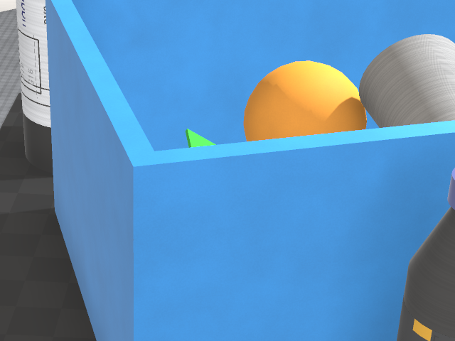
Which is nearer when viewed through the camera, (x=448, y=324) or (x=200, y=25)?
(x=448, y=324)

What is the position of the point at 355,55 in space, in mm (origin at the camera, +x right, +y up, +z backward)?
(95, 85, -731)

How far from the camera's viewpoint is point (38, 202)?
0.737m

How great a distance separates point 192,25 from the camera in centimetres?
67.9

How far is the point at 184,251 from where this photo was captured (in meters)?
0.460

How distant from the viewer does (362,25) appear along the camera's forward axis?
72.1 cm

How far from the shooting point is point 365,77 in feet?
1.987

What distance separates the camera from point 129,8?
0.660m

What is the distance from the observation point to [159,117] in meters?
0.705

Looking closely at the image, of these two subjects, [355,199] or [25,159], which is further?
[25,159]

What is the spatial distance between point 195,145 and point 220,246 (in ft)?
0.369

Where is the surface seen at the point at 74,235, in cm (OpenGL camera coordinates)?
(-9.9, -4.2, -63.9)

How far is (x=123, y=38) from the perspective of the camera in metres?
0.668

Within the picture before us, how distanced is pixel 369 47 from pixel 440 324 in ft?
1.077

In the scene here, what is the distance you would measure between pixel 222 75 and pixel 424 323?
30.3 centimetres

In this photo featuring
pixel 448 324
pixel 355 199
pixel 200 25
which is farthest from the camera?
pixel 200 25

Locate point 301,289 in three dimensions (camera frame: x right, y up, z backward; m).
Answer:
(0.037, -0.060, -0.493)

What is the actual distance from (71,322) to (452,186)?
0.275 metres

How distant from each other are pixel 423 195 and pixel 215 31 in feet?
0.818

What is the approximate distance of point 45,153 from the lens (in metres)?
0.773

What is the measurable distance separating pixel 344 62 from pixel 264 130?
0.146 meters

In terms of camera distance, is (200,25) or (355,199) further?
(200,25)

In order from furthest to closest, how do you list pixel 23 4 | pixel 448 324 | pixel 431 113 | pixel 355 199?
1. pixel 23 4
2. pixel 431 113
3. pixel 355 199
4. pixel 448 324
